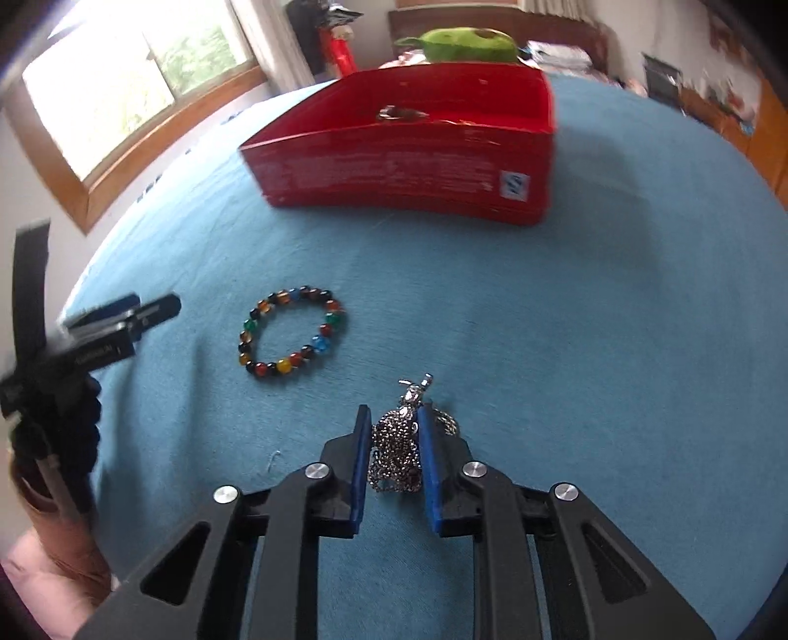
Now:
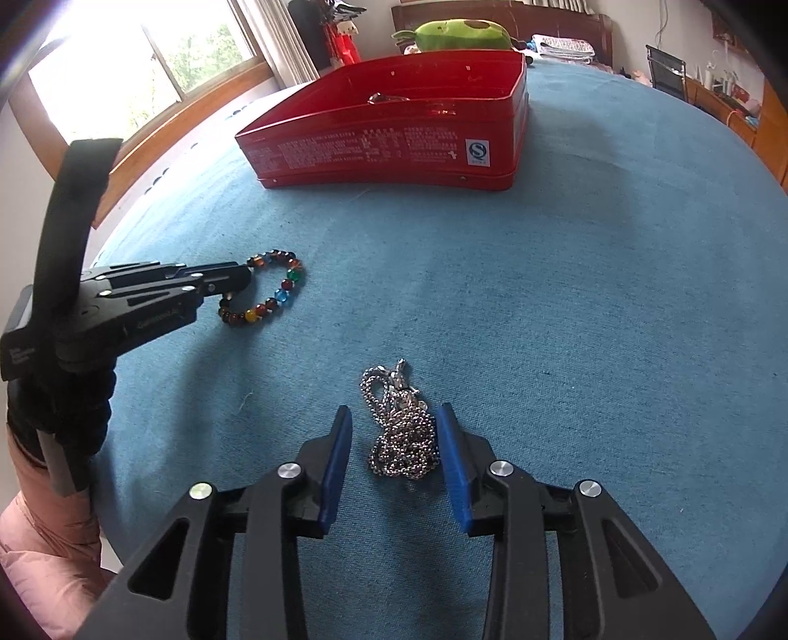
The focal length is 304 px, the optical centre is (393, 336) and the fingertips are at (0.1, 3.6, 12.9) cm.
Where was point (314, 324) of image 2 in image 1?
[344, 375]
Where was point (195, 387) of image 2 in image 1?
[206, 437]
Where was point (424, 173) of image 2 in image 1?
[452, 203]
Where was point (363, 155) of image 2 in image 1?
[385, 178]
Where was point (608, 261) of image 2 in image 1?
[636, 305]
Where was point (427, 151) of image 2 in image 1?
[459, 180]
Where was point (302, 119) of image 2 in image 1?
[317, 135]
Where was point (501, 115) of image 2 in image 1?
[543, 148]
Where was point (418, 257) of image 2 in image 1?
[456, 302]
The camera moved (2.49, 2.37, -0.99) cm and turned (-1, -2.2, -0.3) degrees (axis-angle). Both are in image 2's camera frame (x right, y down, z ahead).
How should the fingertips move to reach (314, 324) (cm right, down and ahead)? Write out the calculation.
Same point in image 1: (344, 375)
Lens distortion: small
With the camera's turn undone = (344, 375) rotated by (1, 2.2, 0.3) degrees = (356, 369)
Shift in y = 369 - 324 = 45 px
Pixels from centre = 369 - 336 = 33 px
Depth = (focal length * move down - pixels from centre * move ahead) / shift = (304 * 2.37 - 33 * (-0.99)) / 45 = (720.48 - (-32.67)) / 45 = 753.15 / 45 = 16.7 cm
Right of the camera ~ -4.5 cm
Down from the camera ~ -0.7 cm
From the fingertips = (right, down, depth) - fingertips = (-4.5, -0.7, 16.7) - (0.1, 3.6, 12.9) = (-4.6, -4.3, 3.8) cm
Between the fingers? no
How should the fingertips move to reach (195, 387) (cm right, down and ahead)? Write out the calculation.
Same point in image 1: (206, 437)
Lens distortion: too large to triangulate
Depth ~ 16.5 cm
Right of the camera ~ -12.9 cm
Down from the camera ~ 3.3 cm
From the fingertips = (right, down, depth) - fingertips = (-12.9, 3.3, 16.5) - (0.1, 3.6, 12.9) = (-13.0, -0.3, 3.6) cm
Between the fingers? no
